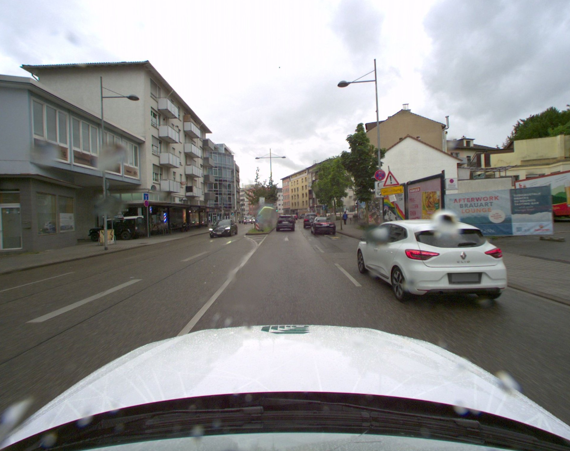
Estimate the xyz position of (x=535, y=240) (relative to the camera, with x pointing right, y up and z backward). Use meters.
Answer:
(9.17, -0.52, -10.82)

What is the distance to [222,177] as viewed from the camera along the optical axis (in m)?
65.9

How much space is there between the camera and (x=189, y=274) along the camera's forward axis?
25.8ft

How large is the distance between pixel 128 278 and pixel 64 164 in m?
14.7

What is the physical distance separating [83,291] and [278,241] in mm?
11303

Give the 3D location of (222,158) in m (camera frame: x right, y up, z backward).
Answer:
(-14.39, 15.16, -65.63)

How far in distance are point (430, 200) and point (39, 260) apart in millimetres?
17896

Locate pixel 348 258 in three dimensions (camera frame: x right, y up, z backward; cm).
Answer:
(219, -112, -1011)

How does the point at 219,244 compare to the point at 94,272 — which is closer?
the point at 94,272

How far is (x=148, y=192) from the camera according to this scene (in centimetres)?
2716

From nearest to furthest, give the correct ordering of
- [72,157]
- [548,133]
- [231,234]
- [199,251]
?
[199,251]
[72,157]
[231,234]
[548,133]

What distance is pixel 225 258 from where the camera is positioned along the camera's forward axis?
10625mm

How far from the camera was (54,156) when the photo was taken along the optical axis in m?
16.9

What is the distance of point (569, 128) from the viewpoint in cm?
4580

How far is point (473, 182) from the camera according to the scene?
1287 inches

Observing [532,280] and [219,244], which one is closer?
[532,280]

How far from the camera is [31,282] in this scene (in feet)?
26.2

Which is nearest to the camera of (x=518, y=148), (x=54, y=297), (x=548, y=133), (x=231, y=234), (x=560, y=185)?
(x=54, y=297)

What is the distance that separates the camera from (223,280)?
693 cm

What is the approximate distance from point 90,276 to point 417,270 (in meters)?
8.31

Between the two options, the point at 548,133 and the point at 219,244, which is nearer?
the point at 219,244

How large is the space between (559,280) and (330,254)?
6.46 metres

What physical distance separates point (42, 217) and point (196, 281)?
1596 centimetres
